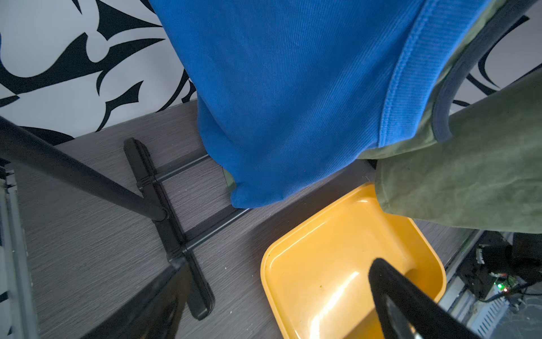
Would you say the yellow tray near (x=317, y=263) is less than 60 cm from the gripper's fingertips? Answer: Yep
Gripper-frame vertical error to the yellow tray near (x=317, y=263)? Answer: Down: 28.8 cm
